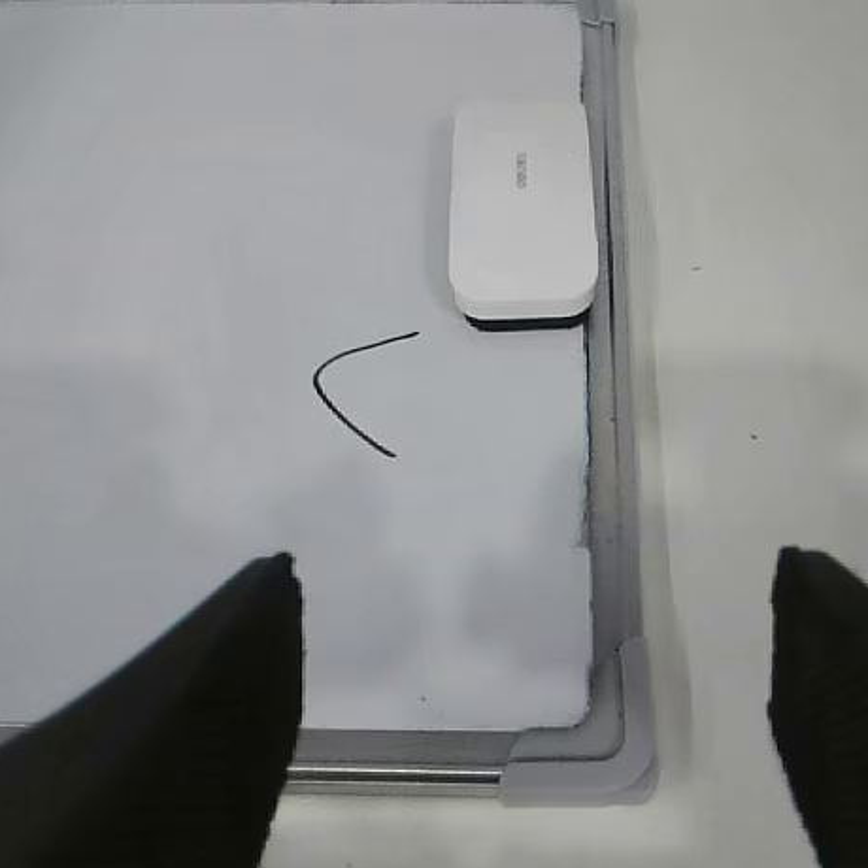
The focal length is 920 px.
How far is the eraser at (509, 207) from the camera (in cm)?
39.2
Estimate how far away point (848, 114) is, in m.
0.49
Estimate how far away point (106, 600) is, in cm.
32.2
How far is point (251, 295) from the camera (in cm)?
40.4
